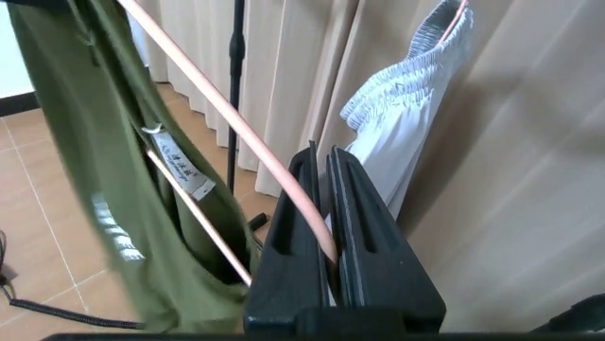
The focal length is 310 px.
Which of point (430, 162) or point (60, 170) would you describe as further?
point (60, 170)

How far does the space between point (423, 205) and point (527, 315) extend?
1.104 ft

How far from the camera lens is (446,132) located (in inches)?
22.88

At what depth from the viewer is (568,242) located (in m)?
0.543

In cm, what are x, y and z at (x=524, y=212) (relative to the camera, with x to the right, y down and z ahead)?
(42.1, 7.9, 56.7)

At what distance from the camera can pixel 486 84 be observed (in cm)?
49.0

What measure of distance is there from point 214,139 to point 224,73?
44.5 centimetres

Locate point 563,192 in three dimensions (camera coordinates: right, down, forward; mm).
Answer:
(441, 38, 503)

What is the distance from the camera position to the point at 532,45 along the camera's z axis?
0.425 m

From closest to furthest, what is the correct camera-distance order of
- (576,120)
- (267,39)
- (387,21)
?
(576,120) < (387,21) < (267,39)

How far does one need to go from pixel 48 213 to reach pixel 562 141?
60.64 inches

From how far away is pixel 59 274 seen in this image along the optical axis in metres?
1.032

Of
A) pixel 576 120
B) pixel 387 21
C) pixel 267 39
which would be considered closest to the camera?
pixel 576 120

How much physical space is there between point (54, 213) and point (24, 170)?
0.289 meters

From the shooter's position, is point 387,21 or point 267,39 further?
point 267,39

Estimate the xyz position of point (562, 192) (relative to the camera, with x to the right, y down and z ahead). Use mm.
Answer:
(440, 38, 504)

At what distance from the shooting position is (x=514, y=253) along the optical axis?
0.624m

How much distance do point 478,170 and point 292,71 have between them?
52.7cm

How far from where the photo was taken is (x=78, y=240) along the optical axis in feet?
3.667

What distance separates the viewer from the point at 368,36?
2.117 ft

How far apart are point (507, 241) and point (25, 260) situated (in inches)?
56.22

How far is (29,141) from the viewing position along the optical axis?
138.1 cm

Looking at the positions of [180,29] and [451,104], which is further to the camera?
[180,29]
